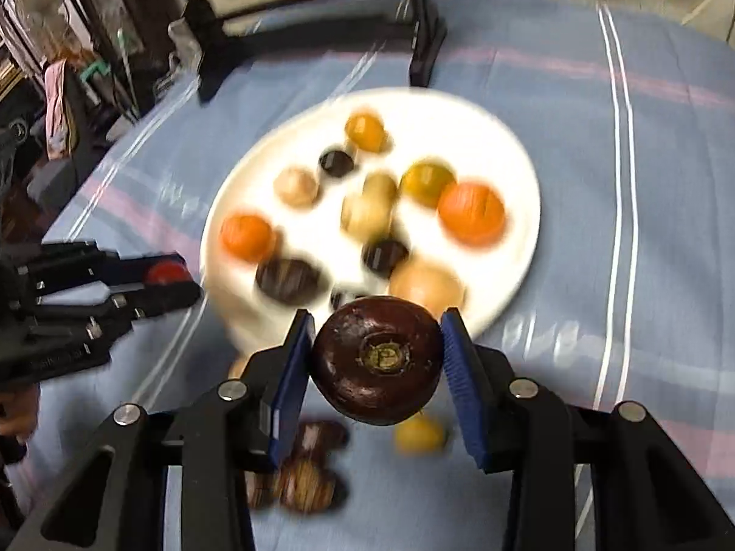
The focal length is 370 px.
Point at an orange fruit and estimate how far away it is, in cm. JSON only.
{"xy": [470, 209], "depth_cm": 22.9}
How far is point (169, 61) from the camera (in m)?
1.30
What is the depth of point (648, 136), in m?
0.26
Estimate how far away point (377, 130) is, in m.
0.31
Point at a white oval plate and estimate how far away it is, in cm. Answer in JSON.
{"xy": [447, 127], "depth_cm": 31.2}
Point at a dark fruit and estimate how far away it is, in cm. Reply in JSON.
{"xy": [376, 355], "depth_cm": 10.2}
